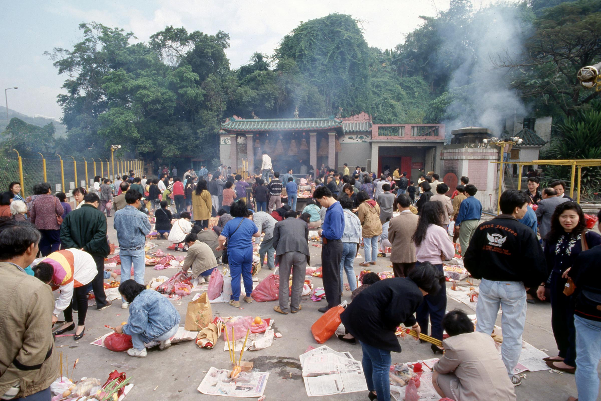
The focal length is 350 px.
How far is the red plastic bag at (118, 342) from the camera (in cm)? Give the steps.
Edges: (103, 342), (132, 342)
Physical span: about 31.1 cm
Span in pixels = 132 - 103 = 29 px
Depth = focal length * physical span / span in pixels = 350 * 31.1 / 29 = 375.3 cm
